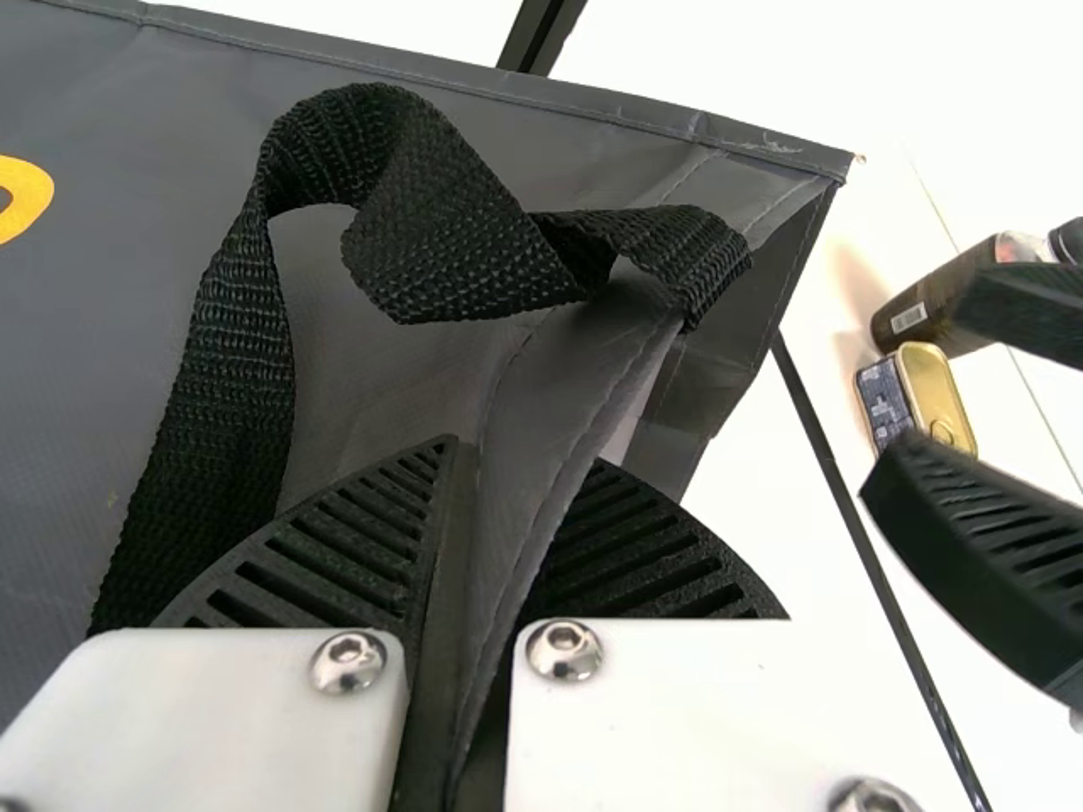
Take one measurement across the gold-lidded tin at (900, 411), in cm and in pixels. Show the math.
Actual size ≈ 7.0 cm
Edge pixels: (867, 423), (956, 392)
Size in pixels = √((956 − 867)² + (423 − 392)²) = 94 px
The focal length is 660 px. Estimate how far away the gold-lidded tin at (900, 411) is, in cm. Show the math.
Depth = focal length × actual size / size in pixels = 660 × 7.0 / 94 = 49.1 cm
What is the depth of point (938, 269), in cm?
52.3
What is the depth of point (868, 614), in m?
0.461
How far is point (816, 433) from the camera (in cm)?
50.2
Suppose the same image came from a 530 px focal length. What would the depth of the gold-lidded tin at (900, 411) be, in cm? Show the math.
Depth = focal length × actual size / size in pixels = 530 × 7.0 / 94 = 39.5 cm
